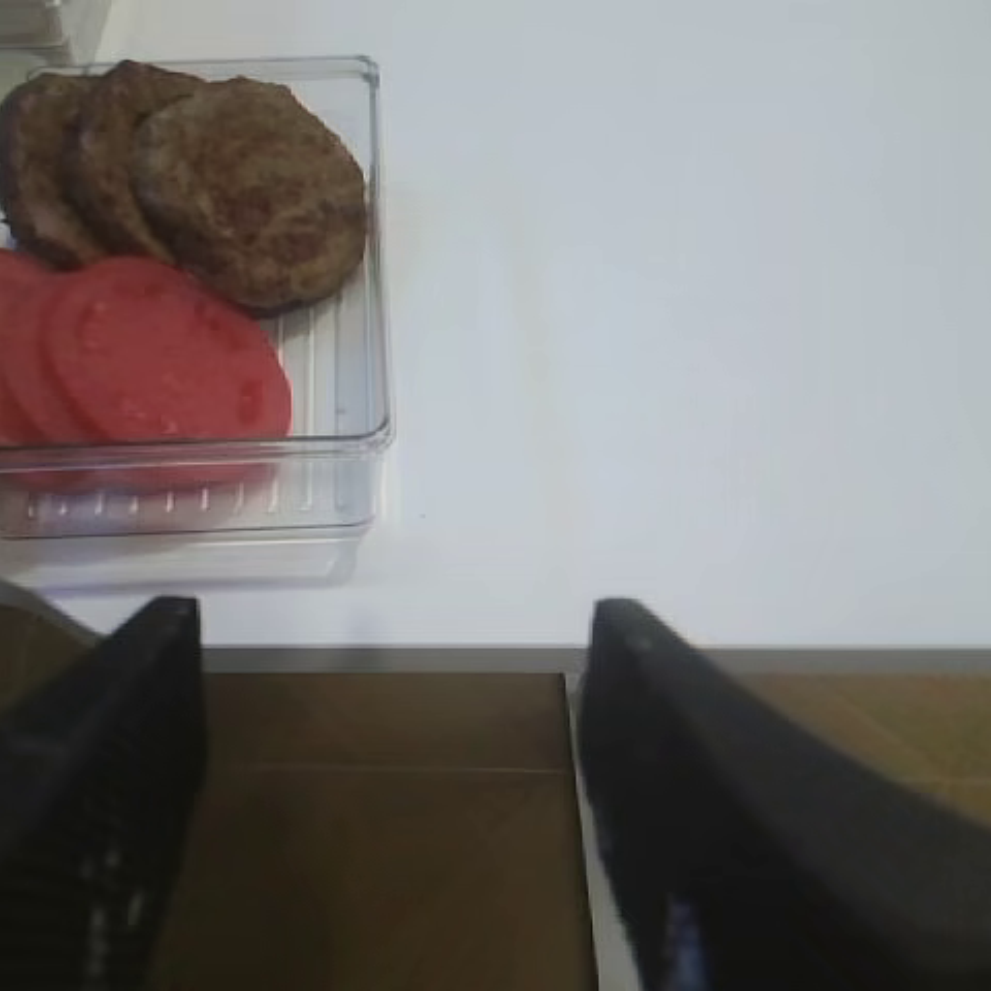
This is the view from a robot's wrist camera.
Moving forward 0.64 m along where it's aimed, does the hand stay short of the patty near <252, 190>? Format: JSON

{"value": false}

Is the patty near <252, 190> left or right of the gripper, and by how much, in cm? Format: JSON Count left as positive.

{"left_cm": 4.9}

